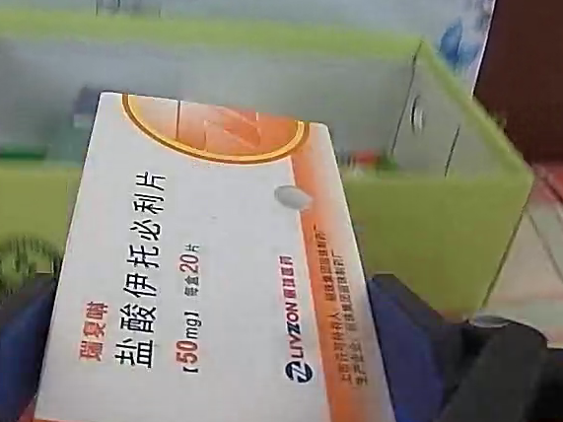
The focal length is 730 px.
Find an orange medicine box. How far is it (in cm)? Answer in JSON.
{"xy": [215, 356], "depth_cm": 11.9}
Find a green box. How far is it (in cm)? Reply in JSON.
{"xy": [434, 223], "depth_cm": 31.8}
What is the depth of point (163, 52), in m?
0.432
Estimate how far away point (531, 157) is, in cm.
51.6
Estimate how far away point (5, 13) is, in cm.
41.2
